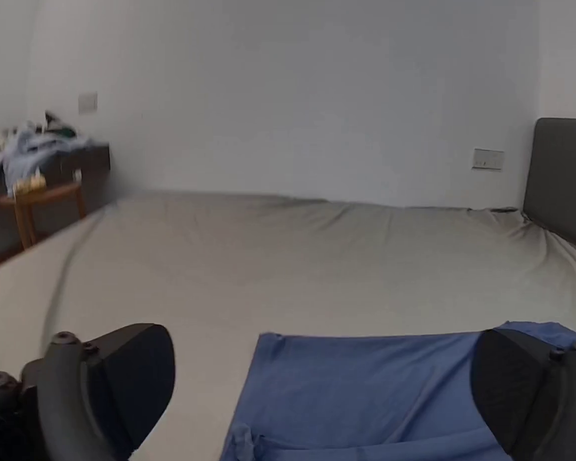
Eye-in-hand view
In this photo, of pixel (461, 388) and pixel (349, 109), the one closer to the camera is pixel (461, 388).
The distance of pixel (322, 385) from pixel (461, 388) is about 22 centimeters.
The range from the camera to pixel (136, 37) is 114 centimeters.
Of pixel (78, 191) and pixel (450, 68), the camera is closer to pixel (450, 68).
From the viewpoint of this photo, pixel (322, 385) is 39 centimeters away.
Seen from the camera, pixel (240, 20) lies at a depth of 105 centimeters.
